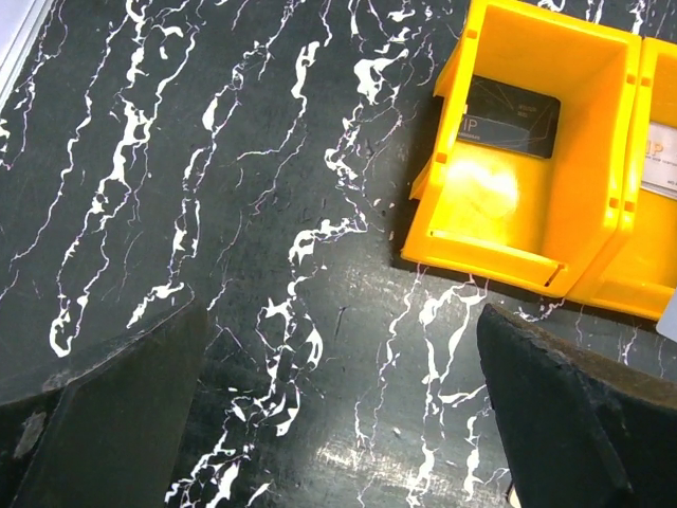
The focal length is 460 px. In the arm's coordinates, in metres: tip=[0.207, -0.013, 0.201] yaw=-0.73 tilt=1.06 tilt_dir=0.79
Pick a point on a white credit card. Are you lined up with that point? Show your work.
White credit card: pixel (673, 156)
Where the gripper would land if lowered vertically: (320, 330)
Error right in the image ≈ 0.287 m
Error up in the image ≈ 0.141 m
Image right, in the arm's axes = (cos(yaw), sin(yaw)) = (cos(-0.73), sin(-0.73)) = (0.745, -0.667)
Image up, in the arm's axes = (-sin(yaw), cos(yaw)) = (0.667, 0.745)
Move = error right * image right + error up * image up = 0.287 * (0.745, -0.667) + 0.141 * (0.667, 0.745) = (0.308, -0.086) m
Goal = tip + move = (0.207, -0.013) + (0.308, -0.086) = (0.515, -0.099) m
Length of the move = sqrt(0.308^2 + (-0.086)^2) = 0.320 m
Lined up (within 0.02 m)? 0.320 >= 0.02, so no
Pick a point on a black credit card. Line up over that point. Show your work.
Black credit card: pixel (511, 115)
Where the gripper would land if lowered vertically: (320, 330)
Error right in the image ≈ 0.151 m
Error up in the image ≈ 0.170 m
Image right, in the arm's axes = (cos(yaw), sin(yaw)) = (cos(-0.73), sin(-0.73)) = (0.745, -0.667)
Image up, in the arm's axes = (-sin(yaw), cos(yaw)) = (0.667, 0.745)
Move = error right * image right + error up * image up = 0.151 * (0.745, -0.667) + 0.170 * (0.667, 0.745) = (0.226, 0.026) m
Goal = tip + move = (0.207, -0.013) + (0.226, 0.026) = (0.433, 0.013) m
Length of the move = sqrt(0.226^2 + 0.026^2) = 0.227 m
Lined up to begin with (within 0.02 m)? 0.227 >= 0.02, so no
